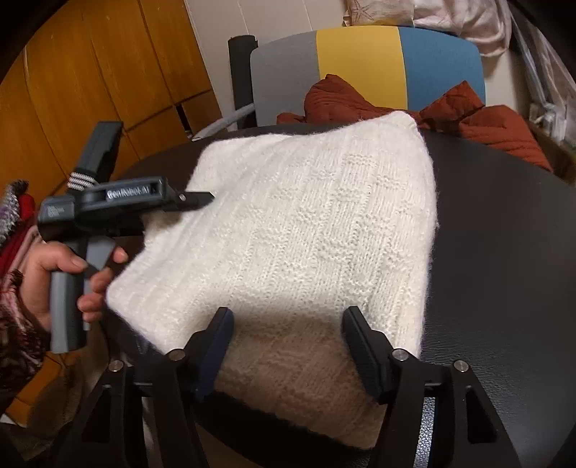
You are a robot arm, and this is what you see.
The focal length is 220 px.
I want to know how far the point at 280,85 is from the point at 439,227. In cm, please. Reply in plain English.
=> In the real scene, the point at 280,85 and the point at 439,227 are separated by 100.6 cm, point to point.
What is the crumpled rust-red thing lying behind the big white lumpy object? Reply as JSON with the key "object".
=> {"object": "cloth"}
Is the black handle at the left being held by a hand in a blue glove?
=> No, the hand holding the black handle is bare.
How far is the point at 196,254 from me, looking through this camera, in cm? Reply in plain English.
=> Measured from the camera, the point at 196,254 is 15.9 cm away.
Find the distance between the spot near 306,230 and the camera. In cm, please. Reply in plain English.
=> From the lens, the spot near 306,230 is about 13.5 cm away.
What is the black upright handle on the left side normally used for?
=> It is used for holding and controlling a tool by hand.
